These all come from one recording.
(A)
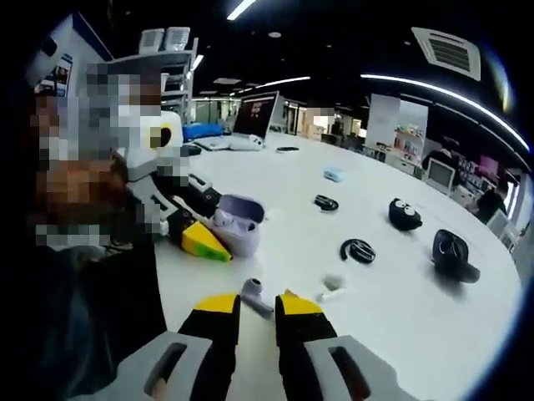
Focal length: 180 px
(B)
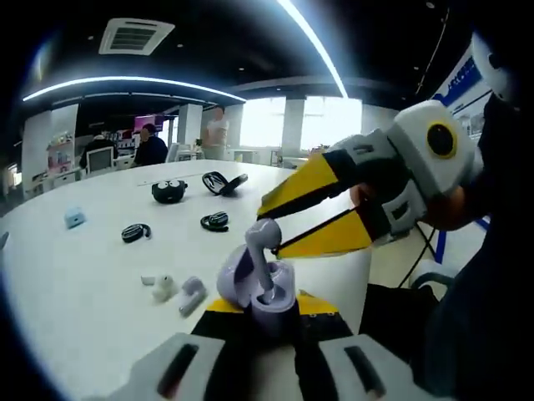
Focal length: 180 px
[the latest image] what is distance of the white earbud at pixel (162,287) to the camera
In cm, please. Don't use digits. Ten centimetres.
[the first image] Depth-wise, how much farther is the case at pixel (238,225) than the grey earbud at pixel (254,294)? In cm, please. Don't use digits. Three centimetres.
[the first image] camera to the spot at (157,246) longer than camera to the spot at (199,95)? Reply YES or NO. NO.
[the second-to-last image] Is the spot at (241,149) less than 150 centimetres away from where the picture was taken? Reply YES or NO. YES.
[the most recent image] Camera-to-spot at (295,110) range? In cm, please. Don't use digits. Four hundred thirty-one centimetres.
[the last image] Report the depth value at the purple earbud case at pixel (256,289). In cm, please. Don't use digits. Nine centimetres.
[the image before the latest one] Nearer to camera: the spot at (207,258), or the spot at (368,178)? The spot at (207,258).
